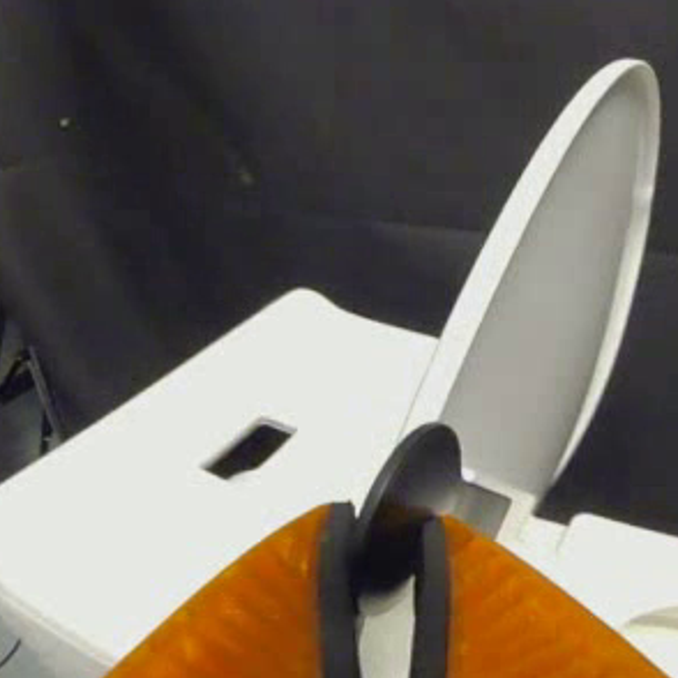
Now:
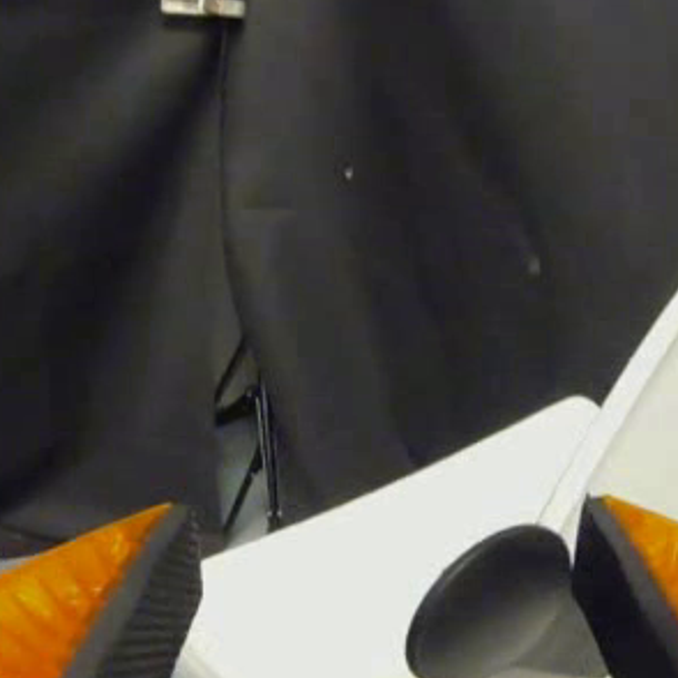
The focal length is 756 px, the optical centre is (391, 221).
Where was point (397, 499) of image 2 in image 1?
[140, 400]
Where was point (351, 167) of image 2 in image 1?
[61, 118]
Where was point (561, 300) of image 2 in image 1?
[274, 203]
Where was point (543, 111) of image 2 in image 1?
[226, 35]
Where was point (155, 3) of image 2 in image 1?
out of view
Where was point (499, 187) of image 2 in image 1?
[199, 114]
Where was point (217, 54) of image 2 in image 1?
out of view
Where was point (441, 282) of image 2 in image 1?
[166, 214]
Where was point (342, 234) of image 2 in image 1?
[66, 185]
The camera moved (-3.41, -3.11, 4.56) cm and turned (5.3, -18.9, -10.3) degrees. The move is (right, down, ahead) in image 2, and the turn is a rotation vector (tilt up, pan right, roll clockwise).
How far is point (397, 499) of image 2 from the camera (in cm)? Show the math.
Match in image 1: (140, 400)
Lens distortion: too large to triangulate
Depth by eye ≈ 40.4 cm
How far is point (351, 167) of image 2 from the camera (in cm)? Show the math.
Match in image 1: (61, 118)
Lens distortion: too large to triangulate
Depth by eye ≈ 102.2 cm
